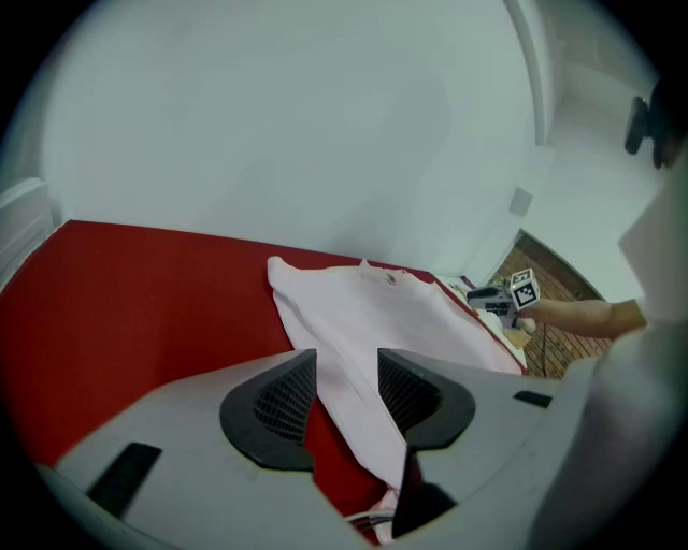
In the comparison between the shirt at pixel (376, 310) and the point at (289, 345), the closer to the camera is the point at (289, 345).
